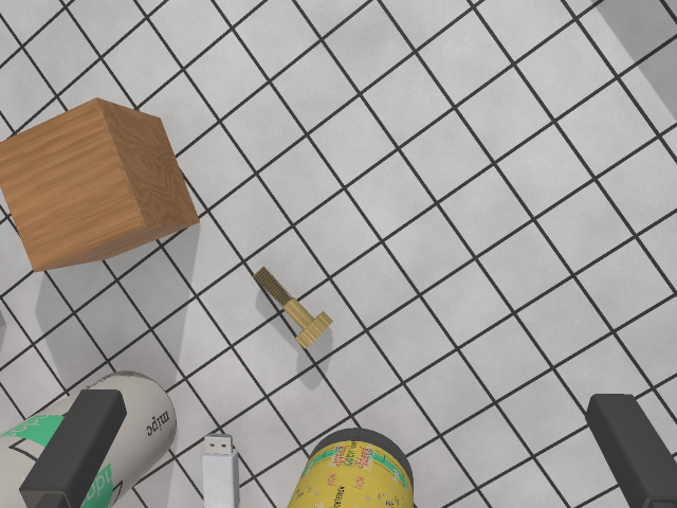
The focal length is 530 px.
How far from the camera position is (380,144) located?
0.826ft

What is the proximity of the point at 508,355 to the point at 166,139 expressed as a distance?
0.20 metres

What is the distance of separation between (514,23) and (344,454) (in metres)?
0.21

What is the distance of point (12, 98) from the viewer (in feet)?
0.92

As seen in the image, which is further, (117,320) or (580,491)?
(117,320)

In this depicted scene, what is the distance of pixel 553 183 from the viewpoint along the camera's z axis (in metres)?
0.24

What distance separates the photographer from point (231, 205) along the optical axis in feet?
0.87

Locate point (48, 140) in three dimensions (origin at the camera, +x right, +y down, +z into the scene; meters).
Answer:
(-0.119, -0.047, 0.217)

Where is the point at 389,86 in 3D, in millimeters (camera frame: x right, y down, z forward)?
(24, -79, 248)

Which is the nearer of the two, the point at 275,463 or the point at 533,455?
the point at 533,455

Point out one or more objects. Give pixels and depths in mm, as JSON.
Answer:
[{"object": "can", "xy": [125, 455], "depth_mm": 230}, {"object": "plug", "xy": [220, 472], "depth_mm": 270}, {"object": "bolt", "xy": [294, 309], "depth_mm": 252}, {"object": "block", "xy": [93, 185], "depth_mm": 216}]

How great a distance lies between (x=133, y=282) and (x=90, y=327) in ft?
0.12

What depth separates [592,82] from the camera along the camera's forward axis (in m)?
0.23

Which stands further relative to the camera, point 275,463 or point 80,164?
point 275,463

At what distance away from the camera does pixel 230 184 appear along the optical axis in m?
0.27

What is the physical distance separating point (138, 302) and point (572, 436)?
8.96 inches

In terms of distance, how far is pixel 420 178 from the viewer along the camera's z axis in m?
0.25

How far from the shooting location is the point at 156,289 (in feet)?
0.91
